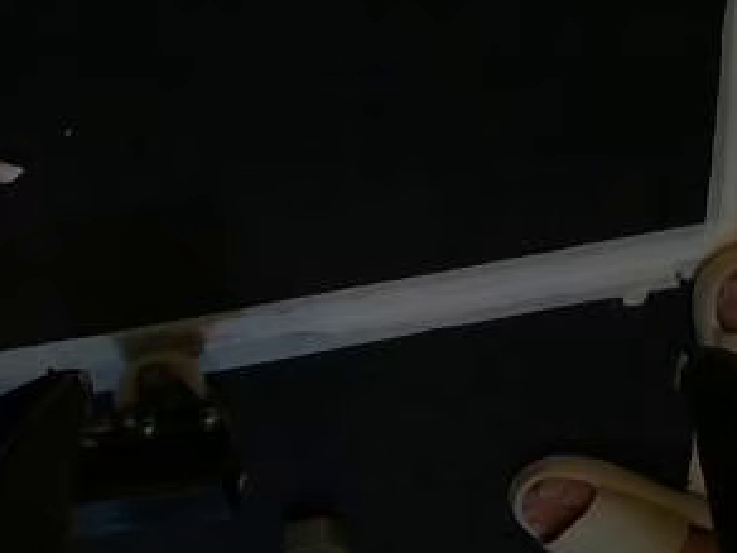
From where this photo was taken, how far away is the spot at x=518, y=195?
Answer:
56.1 centimeters.
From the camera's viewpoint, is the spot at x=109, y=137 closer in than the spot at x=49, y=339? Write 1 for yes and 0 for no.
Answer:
1
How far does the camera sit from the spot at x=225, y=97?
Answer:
48.5 centimeters.
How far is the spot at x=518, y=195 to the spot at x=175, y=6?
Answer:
21.5 centimeters.
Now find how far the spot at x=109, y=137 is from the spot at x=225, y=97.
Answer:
6.2 centimeters.
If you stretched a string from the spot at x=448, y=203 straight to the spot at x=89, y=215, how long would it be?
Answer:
19.0 centimeters.
